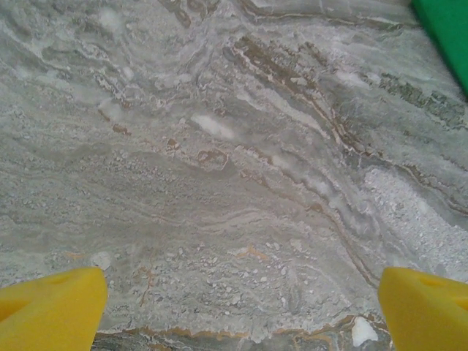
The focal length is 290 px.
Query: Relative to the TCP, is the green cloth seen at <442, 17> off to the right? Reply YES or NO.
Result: YES
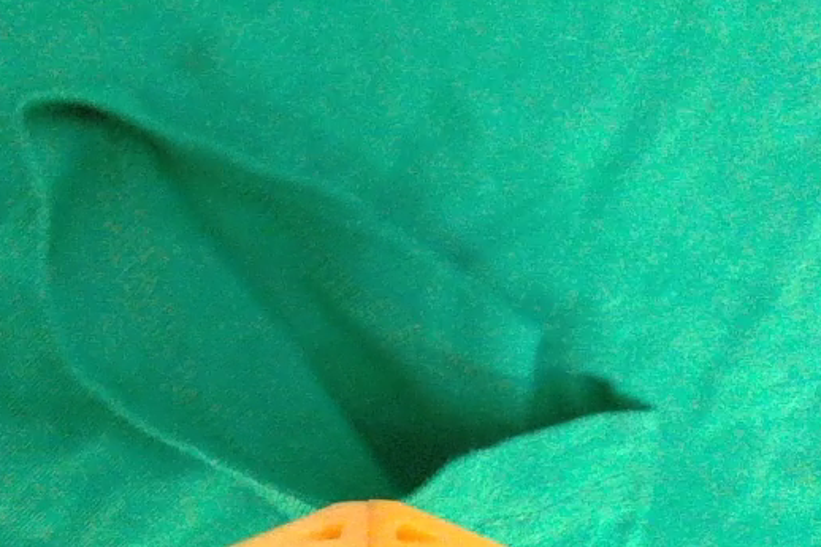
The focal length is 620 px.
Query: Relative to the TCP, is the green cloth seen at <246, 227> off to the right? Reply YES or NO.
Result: NO
